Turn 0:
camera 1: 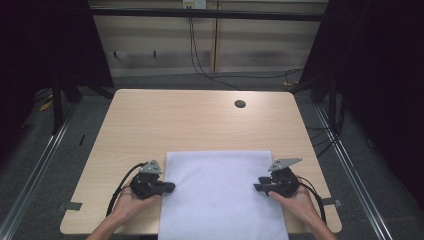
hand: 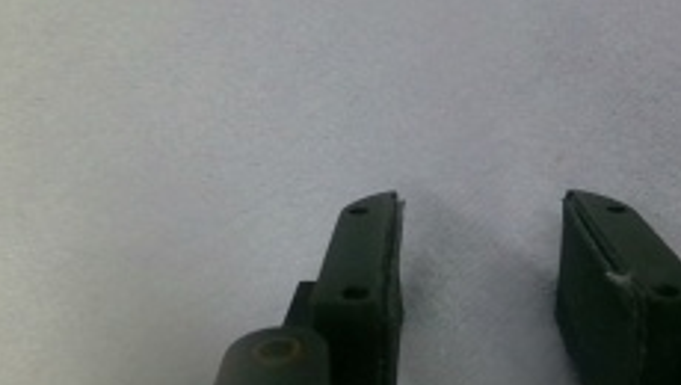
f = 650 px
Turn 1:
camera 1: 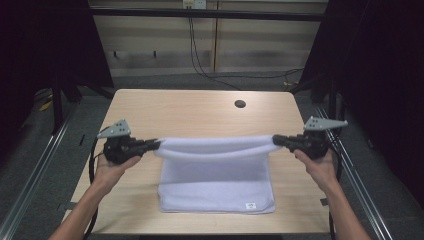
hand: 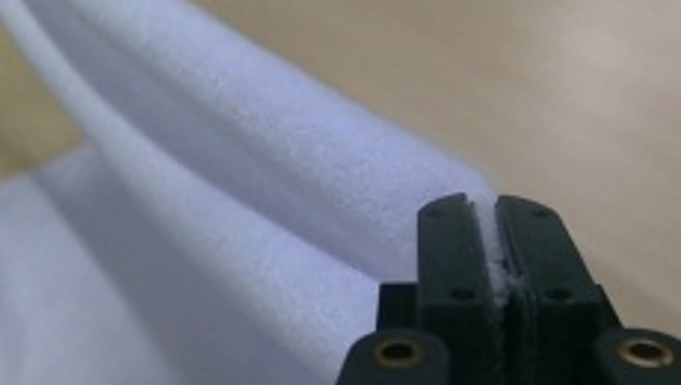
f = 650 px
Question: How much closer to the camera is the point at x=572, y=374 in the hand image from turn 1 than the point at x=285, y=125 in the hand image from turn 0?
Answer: 0.083 m

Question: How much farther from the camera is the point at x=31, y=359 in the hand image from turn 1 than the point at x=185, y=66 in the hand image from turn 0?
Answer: 0.145 m

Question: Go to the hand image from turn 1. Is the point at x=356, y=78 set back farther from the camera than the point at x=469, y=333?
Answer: yes

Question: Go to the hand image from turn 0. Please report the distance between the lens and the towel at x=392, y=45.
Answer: ~0.158 m

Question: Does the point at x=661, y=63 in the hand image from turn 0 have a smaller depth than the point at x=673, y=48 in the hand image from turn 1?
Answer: yes

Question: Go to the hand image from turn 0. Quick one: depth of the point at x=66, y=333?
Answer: ~0.147 m

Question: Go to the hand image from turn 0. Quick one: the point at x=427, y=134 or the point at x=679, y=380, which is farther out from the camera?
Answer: the point at x=427, y=134

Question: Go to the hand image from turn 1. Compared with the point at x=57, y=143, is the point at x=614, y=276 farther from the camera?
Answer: no

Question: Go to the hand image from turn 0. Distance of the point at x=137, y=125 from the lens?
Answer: ~0.173 m

